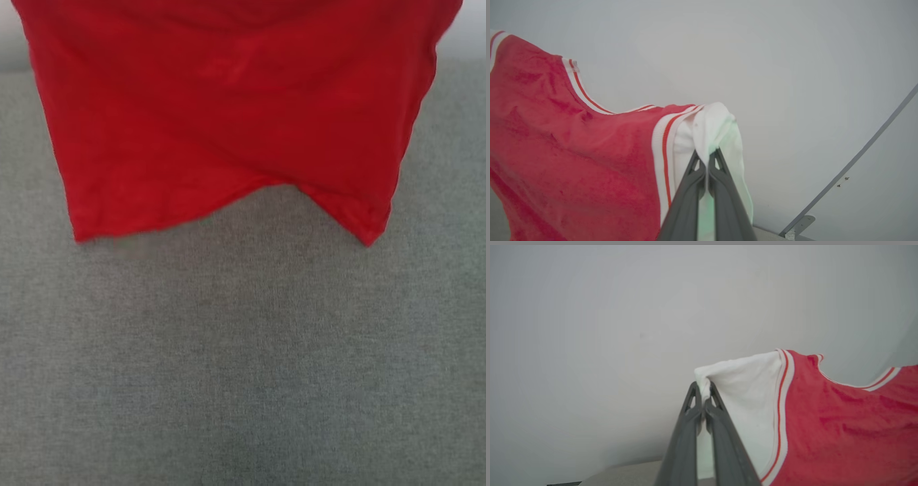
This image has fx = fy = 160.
Of the surface at (692, 282) and the surface at (764, 327), the more remote from the camera is the surface at (764, 327).
Comparing how far the surface at (712, 275) and the surface at (641, 357) are from the camera, the nearer is the surface at (712, 275).
Comparing how far the surface at (672, 296) and the surface at (741, 350) are from the camera, the farther is the surface at (741, 350).
The distance between the lens and the pale wall at (623, 328) is 352 millimetres.
The distance from the camera to the surface at (687, 281) is 311 millimetres.
